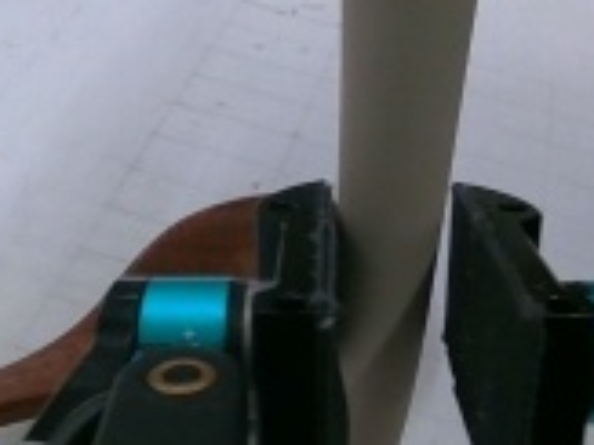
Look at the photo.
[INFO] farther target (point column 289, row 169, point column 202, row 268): point column 289, row 169
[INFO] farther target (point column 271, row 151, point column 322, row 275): point column 271, row 151
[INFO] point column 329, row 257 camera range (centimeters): 9.1
